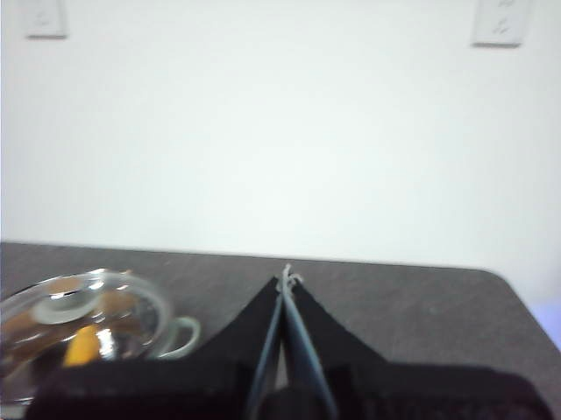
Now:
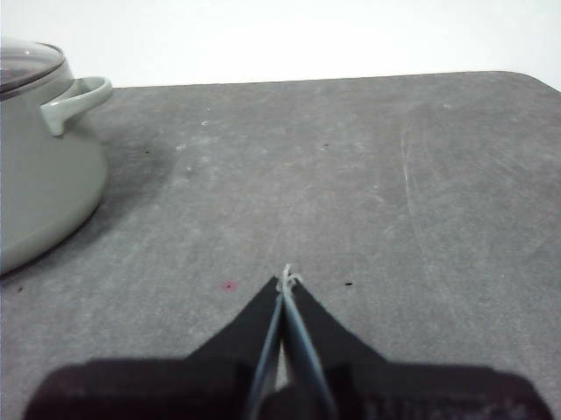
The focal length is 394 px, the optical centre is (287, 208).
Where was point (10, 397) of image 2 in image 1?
out of view
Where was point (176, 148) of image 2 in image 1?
hidden
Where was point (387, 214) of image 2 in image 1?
out of view
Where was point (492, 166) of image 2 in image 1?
hidden
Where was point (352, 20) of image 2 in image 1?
[368, 224]
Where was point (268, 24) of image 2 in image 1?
[304, 220]
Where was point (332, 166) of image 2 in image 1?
hidden
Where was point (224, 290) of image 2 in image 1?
out of view
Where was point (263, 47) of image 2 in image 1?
[298, 235]
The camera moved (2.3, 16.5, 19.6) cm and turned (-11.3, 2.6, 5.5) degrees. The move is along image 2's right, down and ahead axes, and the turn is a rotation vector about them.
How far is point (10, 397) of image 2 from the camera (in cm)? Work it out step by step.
Same point in image 1: out of view, so can't triangulate
Depth ~ 22.7 cm
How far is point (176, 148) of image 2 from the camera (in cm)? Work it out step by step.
Same point in image 1: hidden, so can't triangulate
Depth ~ 49.9 cm
